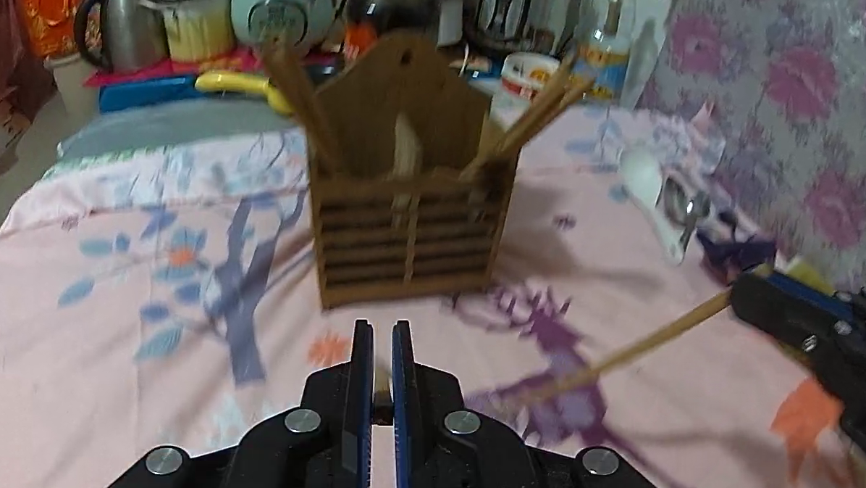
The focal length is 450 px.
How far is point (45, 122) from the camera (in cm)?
158.1
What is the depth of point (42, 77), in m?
1.584
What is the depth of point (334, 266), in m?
0.326
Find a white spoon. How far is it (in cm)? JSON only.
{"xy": [643, 178], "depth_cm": 49.8}
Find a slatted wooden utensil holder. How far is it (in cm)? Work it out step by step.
Pixel: (398, 224)
Edges: (397, 33), (425, 294)
Size in pixels = √((425 − 397)² + (294 − 33)²) = 262 px
True size ≈ 20.1 cm
Depth = focal length × true size ÷ size in pixels = 450 × 20.1 ÷ 262 = 34.5 cm
